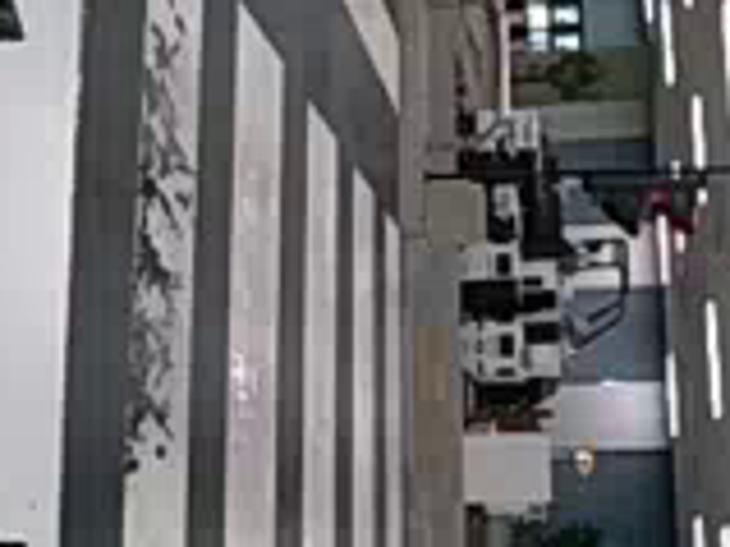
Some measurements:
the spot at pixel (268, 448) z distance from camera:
363.7 cm
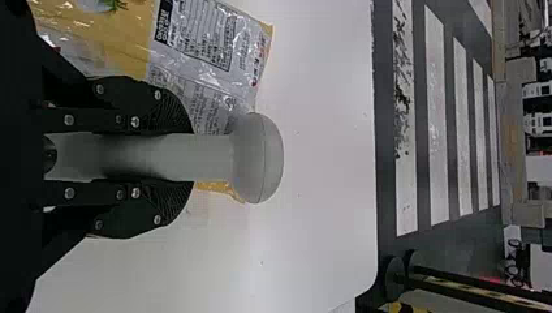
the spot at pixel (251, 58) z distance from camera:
33.3 cm
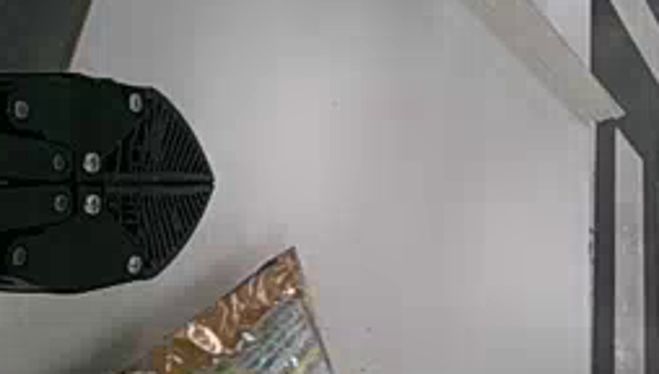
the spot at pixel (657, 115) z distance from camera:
401.9 cm
